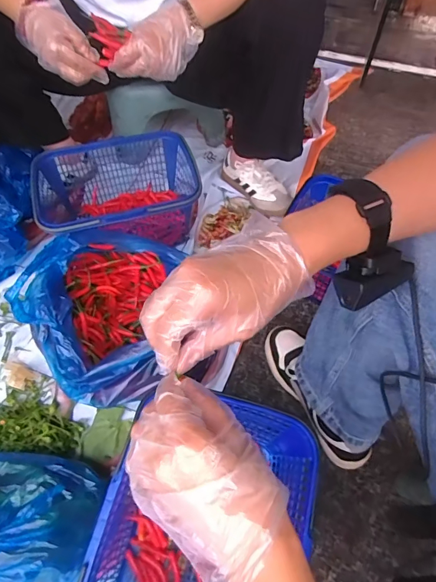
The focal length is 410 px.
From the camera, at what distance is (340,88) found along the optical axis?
4.182ft

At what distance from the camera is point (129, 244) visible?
0.78 metres

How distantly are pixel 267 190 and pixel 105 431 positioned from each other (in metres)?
0.63

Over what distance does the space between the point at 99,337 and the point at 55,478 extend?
0.806 feet

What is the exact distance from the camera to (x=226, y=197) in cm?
102.3

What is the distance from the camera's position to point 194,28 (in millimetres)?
617

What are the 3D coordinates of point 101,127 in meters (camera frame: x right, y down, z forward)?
(-0.326, -0.459, 1.142)

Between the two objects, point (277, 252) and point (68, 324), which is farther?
point (68, 324)

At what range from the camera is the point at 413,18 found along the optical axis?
1.33m

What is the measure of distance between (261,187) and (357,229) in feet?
2.17

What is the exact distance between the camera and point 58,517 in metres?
0.56

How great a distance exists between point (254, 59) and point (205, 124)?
357mm

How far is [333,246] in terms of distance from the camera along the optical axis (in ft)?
1.08

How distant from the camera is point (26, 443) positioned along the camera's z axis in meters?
0.67

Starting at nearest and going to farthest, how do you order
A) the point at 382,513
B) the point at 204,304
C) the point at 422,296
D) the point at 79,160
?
the point at 204,304
the point at 422,296
the point at 382,513
the point at 79,160

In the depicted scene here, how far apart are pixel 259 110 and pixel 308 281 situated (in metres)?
0.56

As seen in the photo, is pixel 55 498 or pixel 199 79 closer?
pixel 55 498

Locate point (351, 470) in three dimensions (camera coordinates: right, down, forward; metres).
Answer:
(0.232, 0.312, 0.707)

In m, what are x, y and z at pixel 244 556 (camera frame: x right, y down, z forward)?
(0.017, 0.170, 0.262)

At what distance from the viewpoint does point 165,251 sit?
770 millimetres

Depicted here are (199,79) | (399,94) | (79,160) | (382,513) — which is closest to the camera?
(382,513)

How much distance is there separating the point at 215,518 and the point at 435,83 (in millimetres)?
1581

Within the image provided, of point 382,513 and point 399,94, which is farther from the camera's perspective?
point 399,94
